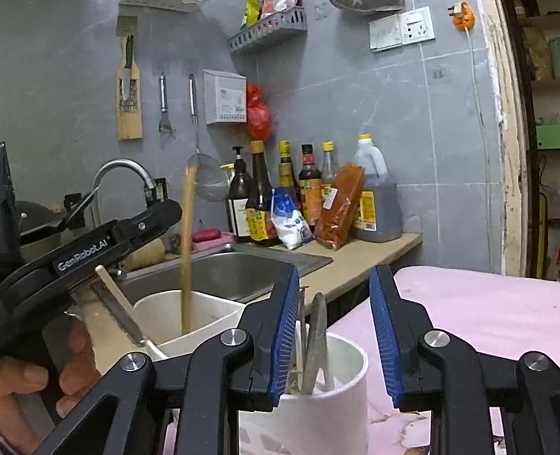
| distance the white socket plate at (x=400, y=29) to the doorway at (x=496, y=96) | 285 millimetres |
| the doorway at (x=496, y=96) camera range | 566 millimetres |
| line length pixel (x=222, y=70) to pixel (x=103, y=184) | 508 millimetres |
